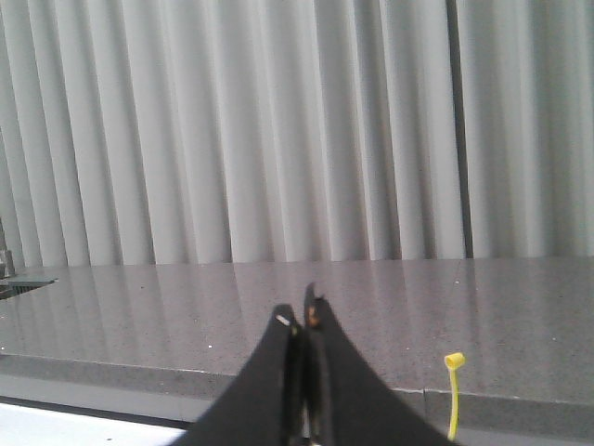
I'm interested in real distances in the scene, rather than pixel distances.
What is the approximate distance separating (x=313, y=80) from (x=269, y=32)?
0.161 meters

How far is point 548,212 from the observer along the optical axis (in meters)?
1.031

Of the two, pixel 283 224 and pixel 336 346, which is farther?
pixel 283 224

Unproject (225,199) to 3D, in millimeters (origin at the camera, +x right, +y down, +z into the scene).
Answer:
(-206, -39, 1365)

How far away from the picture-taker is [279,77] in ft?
3.923

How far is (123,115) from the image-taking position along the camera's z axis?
1415 mm

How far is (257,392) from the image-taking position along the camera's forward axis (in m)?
0.078

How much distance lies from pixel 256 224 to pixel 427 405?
0.856 m

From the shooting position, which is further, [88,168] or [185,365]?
[88,168]

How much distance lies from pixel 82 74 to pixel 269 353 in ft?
5.127

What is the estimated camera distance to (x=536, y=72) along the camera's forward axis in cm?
98.0

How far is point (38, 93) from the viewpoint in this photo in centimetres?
152.5

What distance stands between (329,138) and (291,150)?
0.114m

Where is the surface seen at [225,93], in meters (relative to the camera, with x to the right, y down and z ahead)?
(-0.190, -0.327, 1.262)

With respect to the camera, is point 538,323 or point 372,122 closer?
point 538,323

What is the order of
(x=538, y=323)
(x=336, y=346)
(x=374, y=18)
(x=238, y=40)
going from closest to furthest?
(x=336, y=346), (x=538, y=323), (x=374, y=18), (x=238, y=40)

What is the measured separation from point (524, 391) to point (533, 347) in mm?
122

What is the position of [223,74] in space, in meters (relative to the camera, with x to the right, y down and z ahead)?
(-0.193, -0.375, 1.251)

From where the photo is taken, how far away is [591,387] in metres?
0.495

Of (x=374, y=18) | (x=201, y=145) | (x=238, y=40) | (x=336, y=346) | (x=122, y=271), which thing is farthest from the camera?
(x=122, y=271)

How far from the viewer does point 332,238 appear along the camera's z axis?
1224mm

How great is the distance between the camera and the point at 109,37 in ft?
4.464

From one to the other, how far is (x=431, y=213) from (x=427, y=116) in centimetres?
23.8
